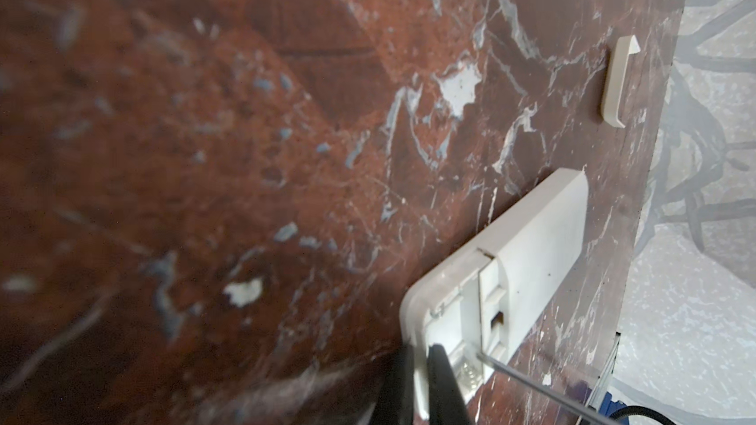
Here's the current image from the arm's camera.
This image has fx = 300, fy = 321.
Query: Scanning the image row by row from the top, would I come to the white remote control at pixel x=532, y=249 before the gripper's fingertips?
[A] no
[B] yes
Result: [B] yes
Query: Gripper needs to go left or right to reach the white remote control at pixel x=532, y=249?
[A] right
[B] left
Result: [A] right
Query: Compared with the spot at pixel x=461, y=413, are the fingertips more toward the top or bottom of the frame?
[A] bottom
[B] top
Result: [B] top
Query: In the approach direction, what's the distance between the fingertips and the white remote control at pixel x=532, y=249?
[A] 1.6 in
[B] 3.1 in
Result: [A] 1.6 in
